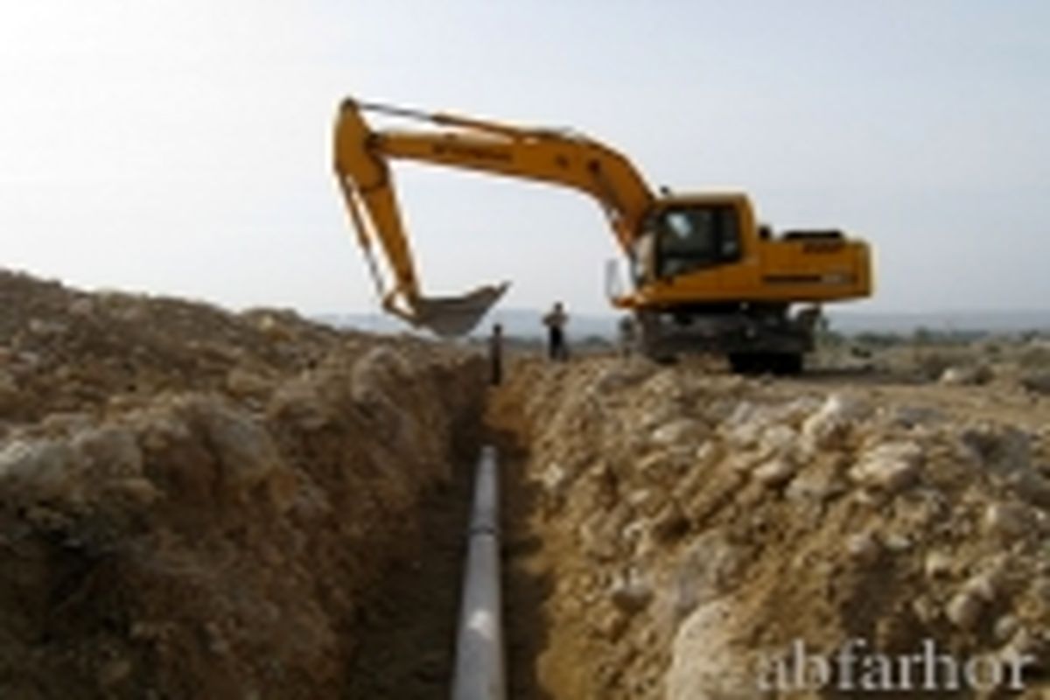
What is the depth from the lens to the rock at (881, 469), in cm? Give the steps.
Edges: (850, 466), (920, 466)
Physical size across the view ~ 36.0 cm
Size in the image = 920 - 850 = 70 px
Focal length ~ 1180 px
Distance = focal length * physical size / size in the image = 1180 * 36.0 / 70 = 606.9 cm
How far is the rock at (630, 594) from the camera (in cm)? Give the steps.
Edges: (613, 579), (646, 605)
Physical size across the view ~ 27.2 cm
Size in the image = sqrt((646 - 613)**2 + (605 - 579)**2) = 42 px
Distance = focal length * physical size / size in the image = 1180 * 27.2 / 42 = 764.2 cm
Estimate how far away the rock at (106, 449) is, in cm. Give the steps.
Edges: (72, 448), (140, 448)
Physical size across the view ~ 36.3 cm
Size in the image = 140 - 72 = 68 px
Distance = focal length * physical size / size in the image = 1180 * 36.3 / 68 = 629.9 cm
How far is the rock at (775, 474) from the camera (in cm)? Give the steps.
Edges: (752, 471), (793, 471)
Physical size across the view ~ 23.9 cm
Size in the image = 793 - 752 = 41 px
Distance = focal length * physical size / size in the image = 1180 * 23.9 / 41 = 687.9 cm
